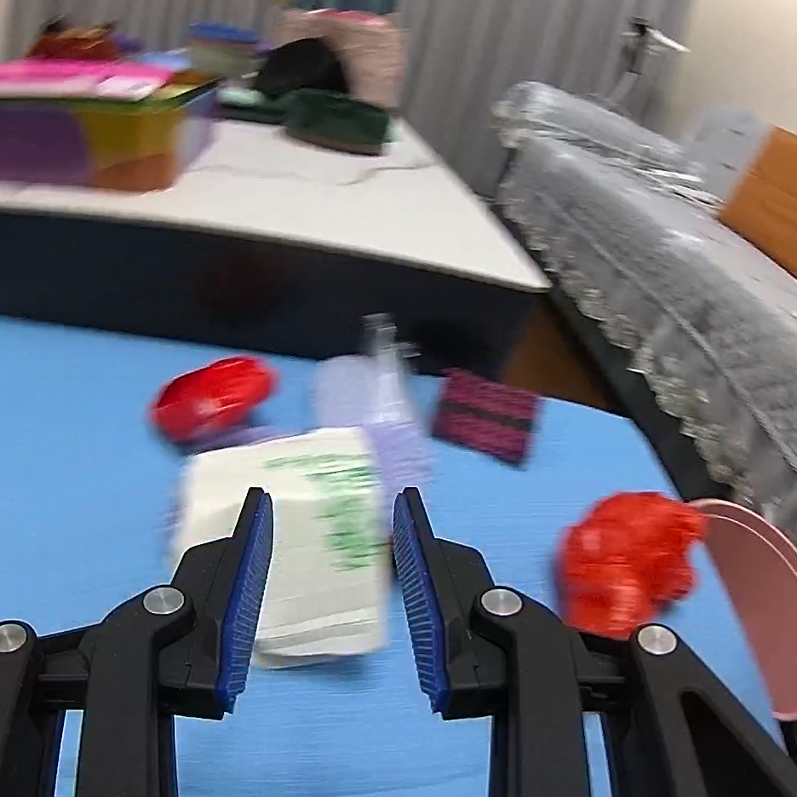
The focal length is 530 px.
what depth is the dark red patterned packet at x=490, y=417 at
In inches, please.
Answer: Close to 14.1 inches.
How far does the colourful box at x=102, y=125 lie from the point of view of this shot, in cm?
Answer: Maybe 31.5 centimeters.
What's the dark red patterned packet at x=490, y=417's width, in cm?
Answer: 4.9 centimeters, roughly.
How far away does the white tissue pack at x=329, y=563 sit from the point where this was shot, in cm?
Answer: The camera is 20.9 centimeters from the white tissue pack at x=329, y=563.
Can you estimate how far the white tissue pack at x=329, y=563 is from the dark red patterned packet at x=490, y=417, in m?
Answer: Close to 0.191 meters.
